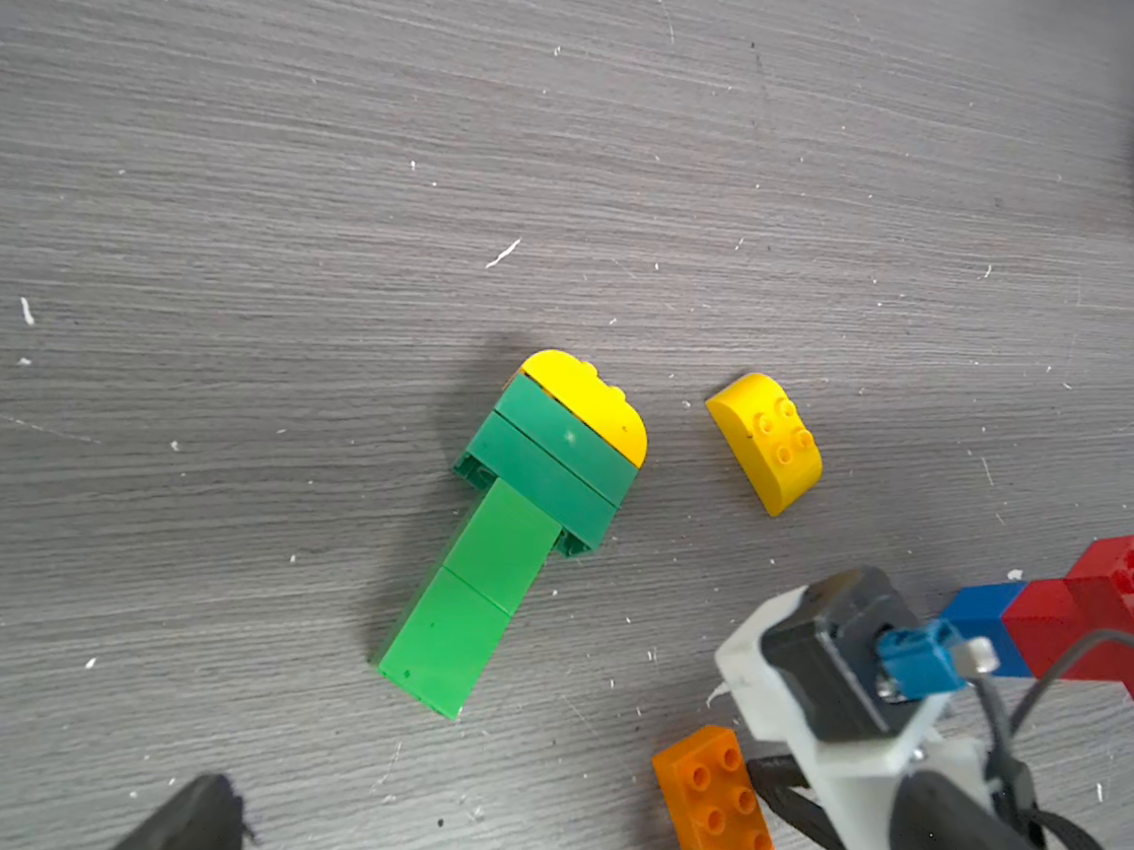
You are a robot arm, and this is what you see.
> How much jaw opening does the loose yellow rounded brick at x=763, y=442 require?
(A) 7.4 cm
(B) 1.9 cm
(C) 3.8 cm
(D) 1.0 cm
C
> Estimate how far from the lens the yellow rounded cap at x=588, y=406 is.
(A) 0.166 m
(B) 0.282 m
B
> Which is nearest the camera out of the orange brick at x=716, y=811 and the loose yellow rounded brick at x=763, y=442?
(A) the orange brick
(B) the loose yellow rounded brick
A
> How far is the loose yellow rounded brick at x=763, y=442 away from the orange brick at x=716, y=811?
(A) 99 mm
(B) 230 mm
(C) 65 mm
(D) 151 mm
D
